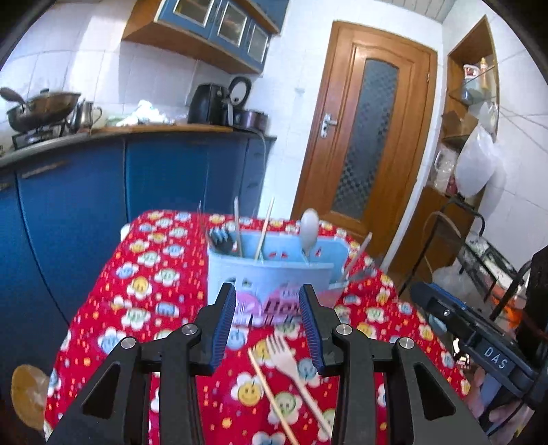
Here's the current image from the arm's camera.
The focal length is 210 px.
**Question:** What's the depth to the point at (x=264, y=75)?
a. 71.2 centimeters
b. 136.4 centimeters
c. 19.4 centimeters
d. 37.1 centimeters
**Answer:** b

**Question:** Between the point at (x=169, y=157) and the point at (x=335, y=181), which is further from where the shot was taken?
a. the point at (x=335, y=181)
b. the point at (x=169, y=157)
**Answer:** a

**Question:** Give me the depth of the point at (x=356, y=317).
a. 30.3 centimeters
b. 15.9 centimeters
**Answer:** a

**Question:** which is deeper the point at (x=157, y=261) or the point at (x=407, y=88)
a. the point at (x=157, y=261)
b. the point at (x=407, y=88)
**Answer:** b

**Question:** What's the length of the vector from the point at (x=264, y=75) to the point at (x=157, y=261)?
a. 169.7 centimeters
b. 78.1 centimeters
**Answer:** a

